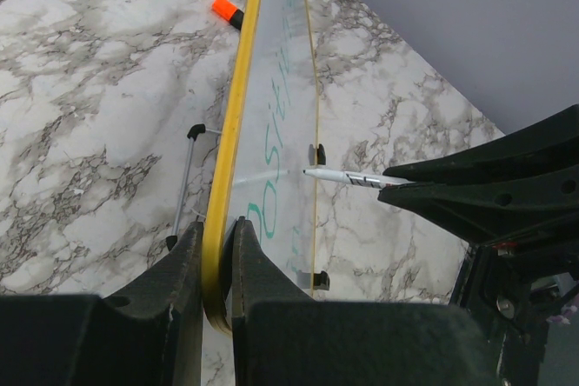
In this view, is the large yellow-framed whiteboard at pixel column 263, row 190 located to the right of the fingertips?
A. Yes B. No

A. Yes

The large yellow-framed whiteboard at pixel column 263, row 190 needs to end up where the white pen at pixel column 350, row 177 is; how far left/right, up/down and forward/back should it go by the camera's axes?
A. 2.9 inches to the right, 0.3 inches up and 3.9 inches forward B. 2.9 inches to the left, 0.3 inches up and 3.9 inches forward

A. 2.9 inches to the right, 0.3 inches up and 3.9 inches forward

